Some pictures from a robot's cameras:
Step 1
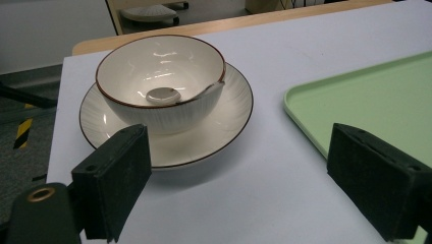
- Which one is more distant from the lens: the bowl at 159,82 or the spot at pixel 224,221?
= bowl at 159,82
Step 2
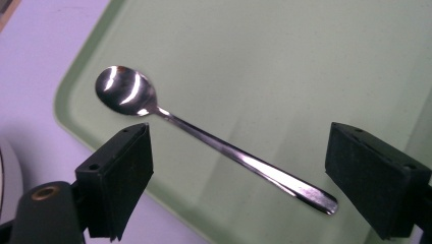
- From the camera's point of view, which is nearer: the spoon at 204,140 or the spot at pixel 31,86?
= spoon at 204,140
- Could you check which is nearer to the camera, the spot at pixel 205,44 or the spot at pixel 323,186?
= spot at pixel 323,186
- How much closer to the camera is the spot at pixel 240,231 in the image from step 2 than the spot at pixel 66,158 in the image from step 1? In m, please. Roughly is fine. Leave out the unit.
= 0.09
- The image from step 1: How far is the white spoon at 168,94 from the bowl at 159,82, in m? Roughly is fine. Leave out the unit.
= 0.02
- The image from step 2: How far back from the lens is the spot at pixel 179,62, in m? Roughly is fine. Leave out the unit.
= 0.17
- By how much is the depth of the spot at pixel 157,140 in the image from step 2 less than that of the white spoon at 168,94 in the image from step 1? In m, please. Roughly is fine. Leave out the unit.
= 0.07
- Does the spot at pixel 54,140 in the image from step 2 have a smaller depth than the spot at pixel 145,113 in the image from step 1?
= no
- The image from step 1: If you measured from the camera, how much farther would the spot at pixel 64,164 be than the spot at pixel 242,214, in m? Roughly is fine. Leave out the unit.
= 0.03
